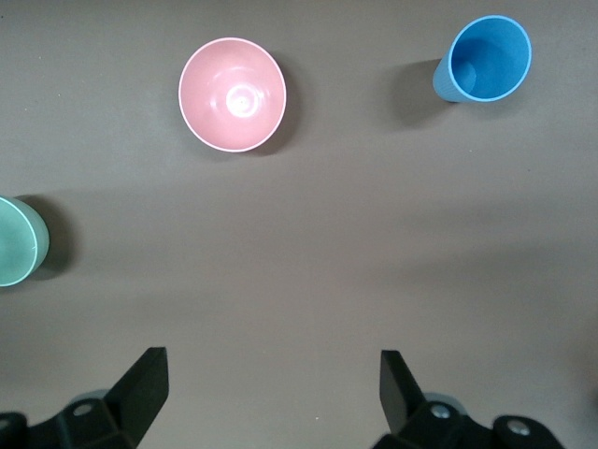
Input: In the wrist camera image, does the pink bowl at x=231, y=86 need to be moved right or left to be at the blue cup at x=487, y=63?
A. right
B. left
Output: A. right
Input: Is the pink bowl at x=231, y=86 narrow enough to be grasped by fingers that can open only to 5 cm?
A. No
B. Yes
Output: A. No
